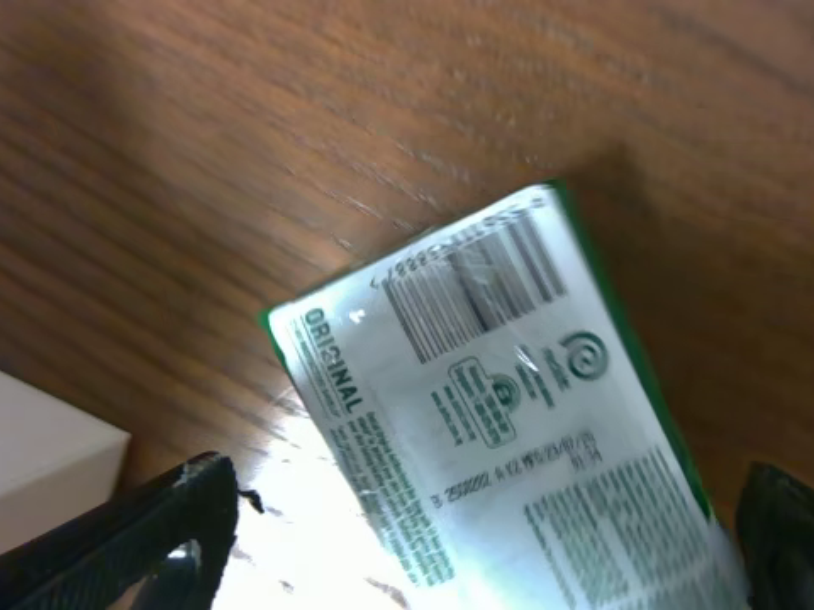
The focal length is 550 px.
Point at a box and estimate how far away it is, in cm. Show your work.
Location: (463, 363)
Endpoints: (370, 522), (654, 386)
Size in pixels = √((654 - 370)² + (522 - 386)²) = 315 px
True size ≈ 4.9 cm
Distance from the camera = focal length × true size / size in pixels = 550 × 4.9 / 315 = 8.6 cm
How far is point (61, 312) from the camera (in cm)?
12.7
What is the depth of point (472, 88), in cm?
11.0
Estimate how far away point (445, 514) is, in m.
0.09
